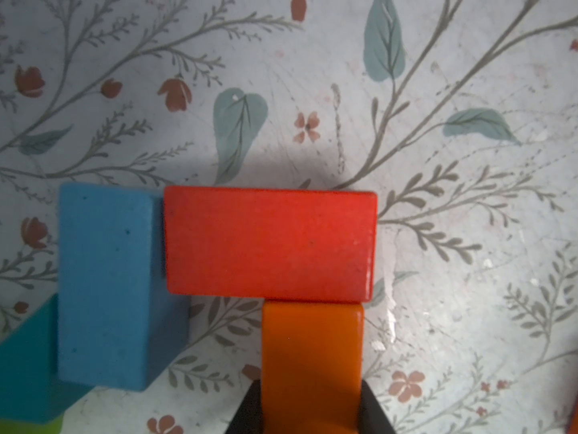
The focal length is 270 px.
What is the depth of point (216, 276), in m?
0.075
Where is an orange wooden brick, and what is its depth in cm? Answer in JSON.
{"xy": [312, 333], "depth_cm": 7.6}
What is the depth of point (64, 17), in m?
0.096
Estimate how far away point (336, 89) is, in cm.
9.5
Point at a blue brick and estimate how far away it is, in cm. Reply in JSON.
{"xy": [12, 387], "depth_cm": 8.3}
